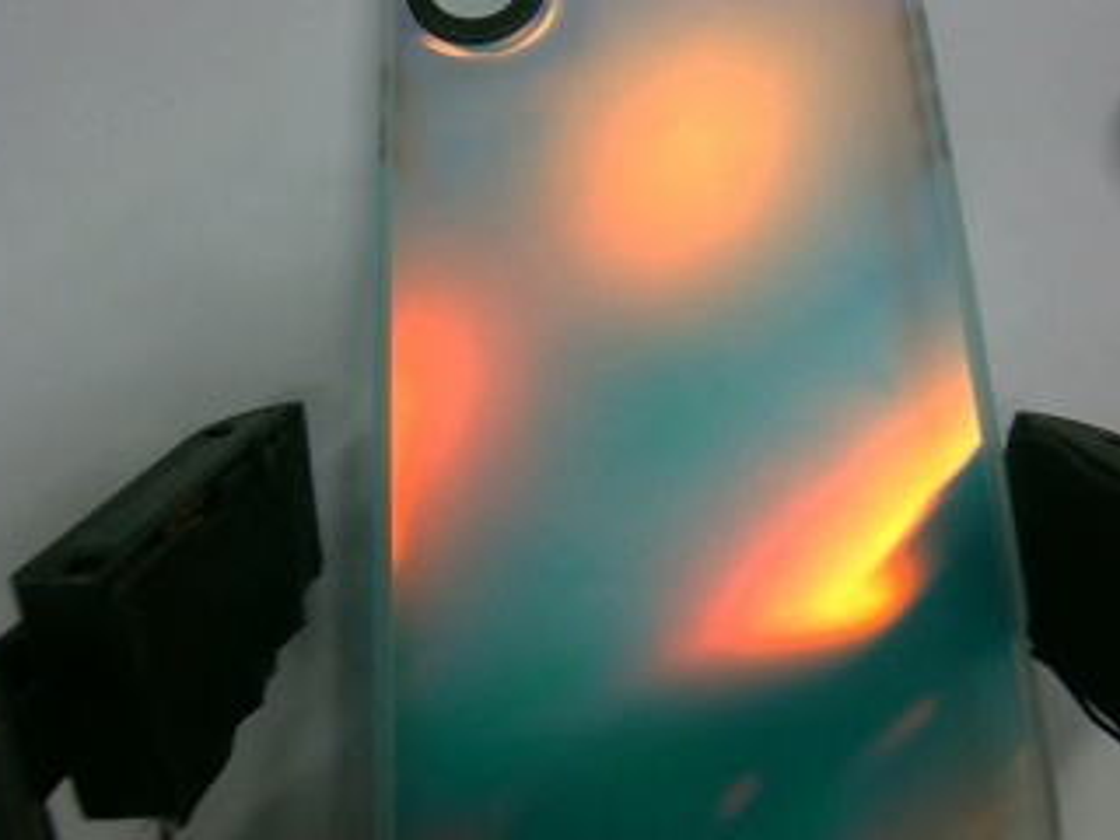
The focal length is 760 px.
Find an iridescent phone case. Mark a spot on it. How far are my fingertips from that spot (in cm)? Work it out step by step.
Where the fingertips would meet: pixel (650, 464), depth: about 11.2 cm
Iridescent phone case: pixel (701, 652), depth: about 8.5 cm
Forward = object depth - fingertip depth = 8.5 - 11.2 = -2.7 cm
Right of the fingertips: about 0.3 cm
Down from the fingertips: about 1.9 cm
Straight-line distance = sqrt(forward^2 + right^2 + down^2) = sqrt((-2.7)^2 + 0.3^2 + 1.9^2) = 3.3 cm
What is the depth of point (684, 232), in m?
0.104
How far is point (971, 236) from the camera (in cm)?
10.5
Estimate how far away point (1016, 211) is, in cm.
10.6
